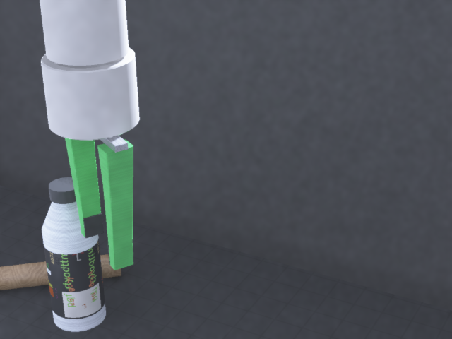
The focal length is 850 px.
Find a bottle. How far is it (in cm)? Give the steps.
Position in the image: (72, 263)
Edge pixels: (63, 177), (82, 331)
Size in pixels = √((82 − 63)² + (331 − 177)²) = 155 px
Real size ≈ 15.7 cm
Distance = focal length × real size ÷ size in pixels = 850 × 15.7 ÷ 155 = 86.1 cm
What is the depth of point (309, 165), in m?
0.948
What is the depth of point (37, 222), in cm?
104.4
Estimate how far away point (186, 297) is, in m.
0.895
